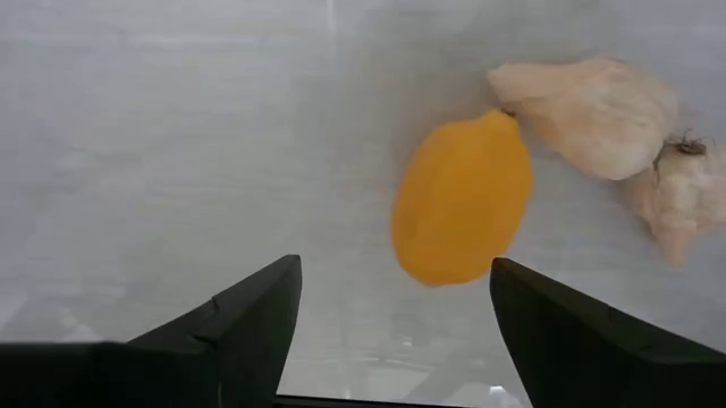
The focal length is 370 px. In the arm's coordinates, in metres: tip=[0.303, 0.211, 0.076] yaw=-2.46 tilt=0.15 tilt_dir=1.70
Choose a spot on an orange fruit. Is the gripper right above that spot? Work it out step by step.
Orange fruit: at (464, 198)
Going straight down, the gripper lands at: (400, 205)
Error right in the picture ~ 0.022 m
Error up in the picture ~ 0.008 m
Picture right, in the arm's axes = (cos(yaw), sin(yaw)) = (cos(-2.46), sin(-2.46)) = (-0.777, -0.630)
Picture up, in the arm's axes = (-sin(yaw), cos(yaw)) = (0.630, -0.777)
Move = error right * picture right + error up * picture up = 0.022 * (-0.777, -0.630) + 0.008 * (0.630, -0.777) = (-0.012, -0.020) m
Goal = tip + move = (0.303, 0.211) + (-0.012, -0.020) = (0.291, 0.191) m
Length of the move = sqrt((-0.012)**2 + (-0.020)**2) = 0.023 m
Lined up (within 0.02 m)? 0.023 >= 0.02, so no
